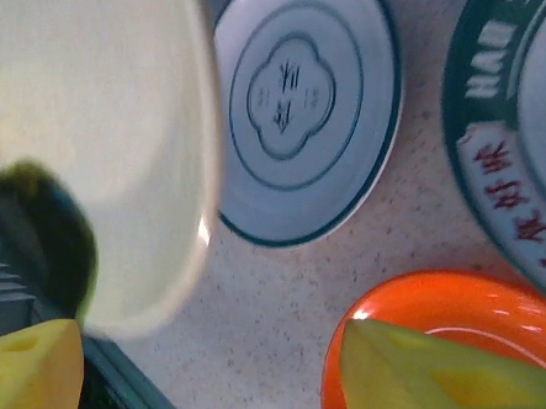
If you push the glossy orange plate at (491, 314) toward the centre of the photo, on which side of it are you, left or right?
Right.
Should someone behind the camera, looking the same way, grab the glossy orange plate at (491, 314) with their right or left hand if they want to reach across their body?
Left.
